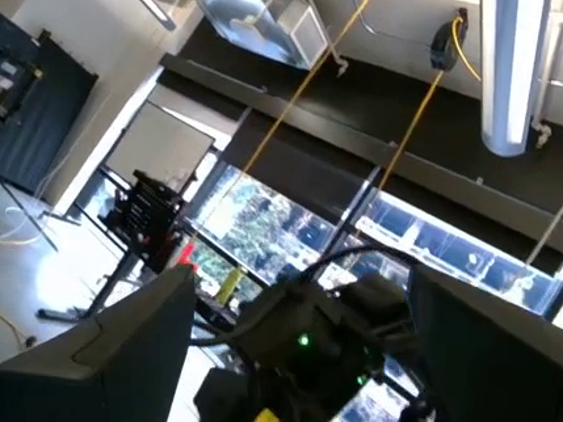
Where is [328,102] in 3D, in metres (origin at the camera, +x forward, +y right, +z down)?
(3.787, 0.415, -0.961)

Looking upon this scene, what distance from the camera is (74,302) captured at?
3.147m

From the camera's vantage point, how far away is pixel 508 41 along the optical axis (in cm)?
151.2

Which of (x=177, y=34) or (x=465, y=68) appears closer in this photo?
(x=465, y=68)

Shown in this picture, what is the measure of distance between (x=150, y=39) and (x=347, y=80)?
2.373 meters

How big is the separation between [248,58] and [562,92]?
8.935ft

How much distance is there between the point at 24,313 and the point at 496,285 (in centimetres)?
314.7

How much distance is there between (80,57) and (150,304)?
4956 millimetres

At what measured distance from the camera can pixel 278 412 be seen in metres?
0.343

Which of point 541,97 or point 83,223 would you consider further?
point 83,223

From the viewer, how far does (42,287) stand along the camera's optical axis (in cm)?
305.1

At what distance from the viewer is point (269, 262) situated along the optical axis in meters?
3.723

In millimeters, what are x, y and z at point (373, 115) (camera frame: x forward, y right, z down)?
(3584, 764, -796)

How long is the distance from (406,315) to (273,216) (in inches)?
135.39

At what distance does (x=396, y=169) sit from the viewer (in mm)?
3365

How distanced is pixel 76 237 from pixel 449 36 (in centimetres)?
383.5

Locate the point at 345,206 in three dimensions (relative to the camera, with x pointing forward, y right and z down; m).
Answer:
(3.550, 0.527, -0.038)

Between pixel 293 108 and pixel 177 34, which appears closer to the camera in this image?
pixel 293 108

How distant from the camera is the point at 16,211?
403.2 cm

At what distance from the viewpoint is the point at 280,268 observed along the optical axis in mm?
3670

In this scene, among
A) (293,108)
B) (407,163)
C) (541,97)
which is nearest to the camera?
(541,97)

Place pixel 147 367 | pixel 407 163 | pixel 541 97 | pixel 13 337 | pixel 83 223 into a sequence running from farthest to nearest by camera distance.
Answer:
1. pixel 83 223
2. pixel 407 163
3. pixel 541 97
4. pixel 13 337
5. pixel 147 367

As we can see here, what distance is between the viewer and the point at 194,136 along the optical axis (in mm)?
4032
